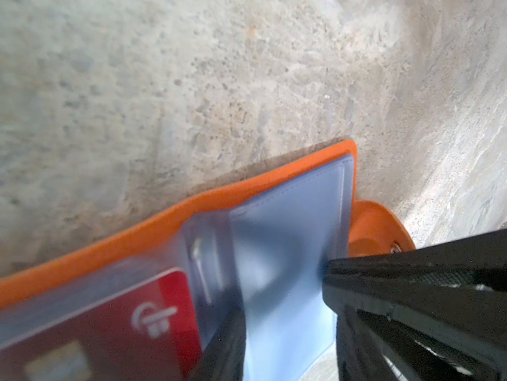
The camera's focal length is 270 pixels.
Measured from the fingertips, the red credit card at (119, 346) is 5.2 centimetres away.
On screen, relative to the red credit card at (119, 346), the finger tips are higher.
